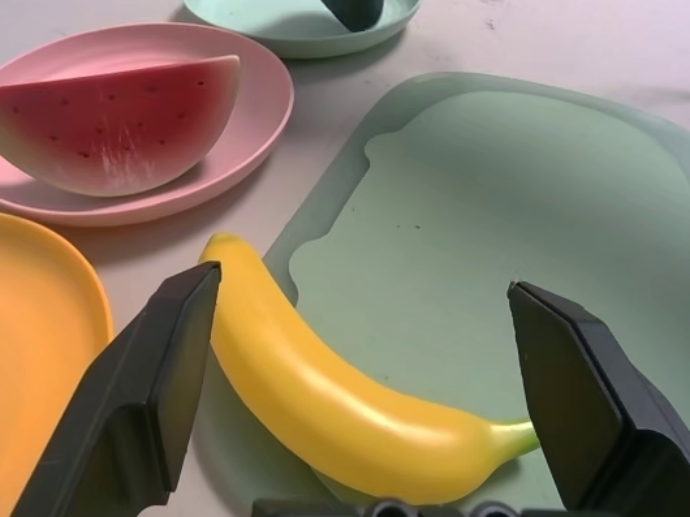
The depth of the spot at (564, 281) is 0.250 m.
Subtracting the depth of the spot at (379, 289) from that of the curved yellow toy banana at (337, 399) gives -0.075 m.
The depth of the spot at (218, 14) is 0.445 m.
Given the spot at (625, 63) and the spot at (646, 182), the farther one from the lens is the spot at (625, 63).
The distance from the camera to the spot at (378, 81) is 0.379 m.
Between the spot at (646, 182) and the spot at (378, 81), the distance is 0.189 m.
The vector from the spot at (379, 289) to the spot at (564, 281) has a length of 0.089 m.
